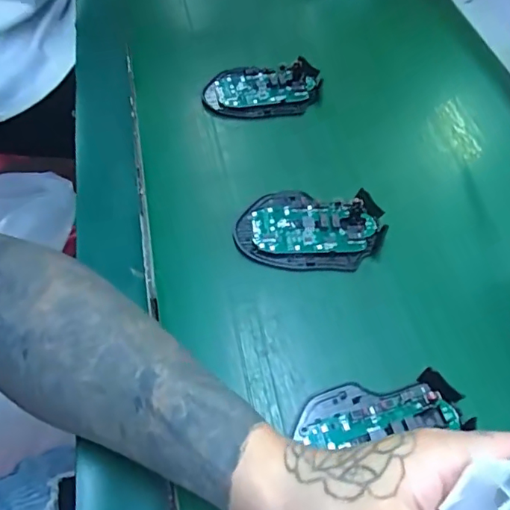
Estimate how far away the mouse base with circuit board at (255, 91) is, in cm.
49.1
